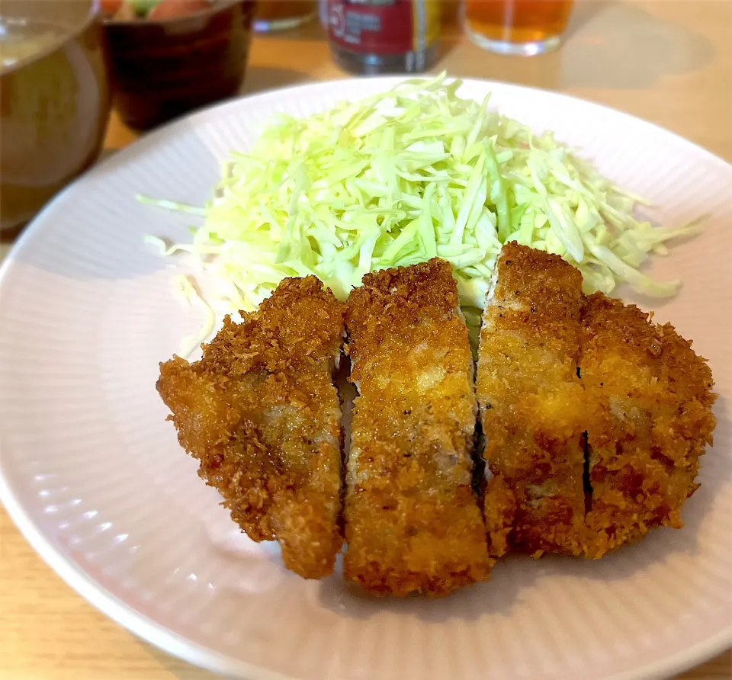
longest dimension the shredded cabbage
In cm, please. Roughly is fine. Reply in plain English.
Looks like 18cm.

